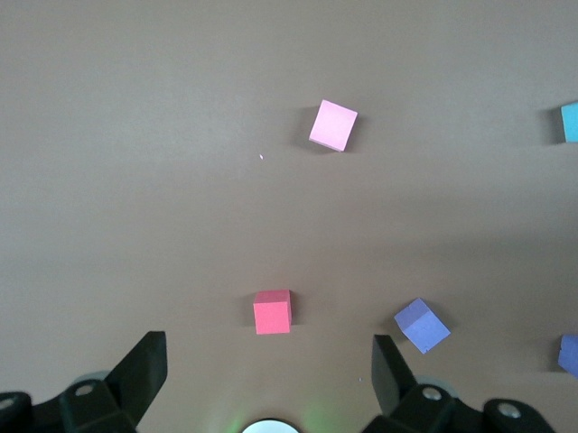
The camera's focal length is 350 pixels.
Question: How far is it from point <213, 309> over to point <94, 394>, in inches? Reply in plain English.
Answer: Point <213, 309> and point <94, 394> sit about 23.5 inches from each other.

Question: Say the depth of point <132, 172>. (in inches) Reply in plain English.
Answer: Measured from the camera, point <132, 172> is 25.2 inches away.

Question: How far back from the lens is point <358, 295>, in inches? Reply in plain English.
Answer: In this image, the depth of point <358, 295> is roughly 26.3 inches.

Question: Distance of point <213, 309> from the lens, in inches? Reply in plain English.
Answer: The z-distance from the camera to point <213, 309> is 26.9 inches.

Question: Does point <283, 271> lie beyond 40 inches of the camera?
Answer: No.

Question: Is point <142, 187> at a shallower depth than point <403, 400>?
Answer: No.

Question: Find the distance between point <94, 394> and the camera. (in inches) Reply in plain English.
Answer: Relative to the camera, point <94, 394> sits at a depth of 4.1 inches.

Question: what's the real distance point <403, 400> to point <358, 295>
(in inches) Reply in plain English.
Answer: The segment joining point <403, 400> and point <358, 295> has a length of 22.6 inches.

